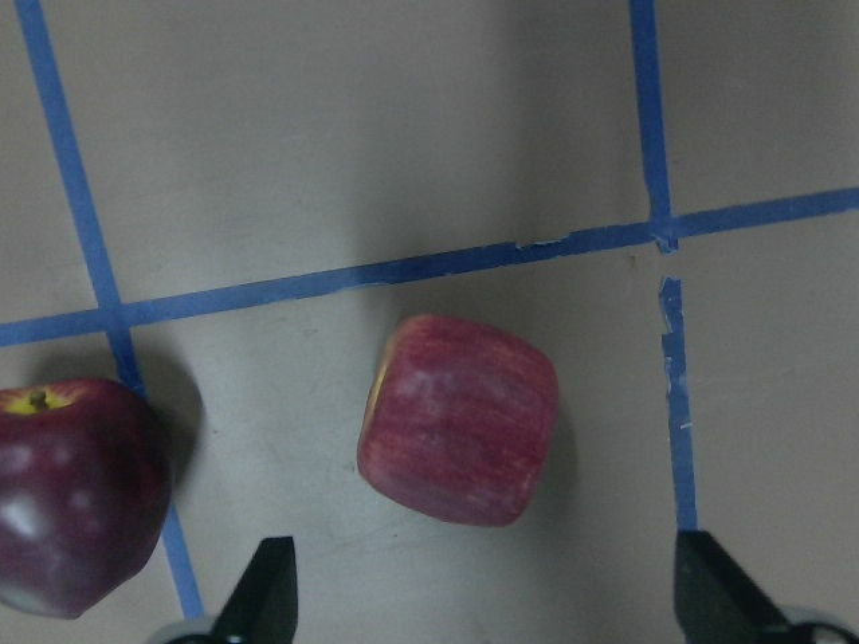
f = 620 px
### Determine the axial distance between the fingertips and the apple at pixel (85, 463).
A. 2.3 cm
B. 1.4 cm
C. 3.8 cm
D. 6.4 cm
D.

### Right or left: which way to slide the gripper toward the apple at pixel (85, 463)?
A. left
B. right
A.

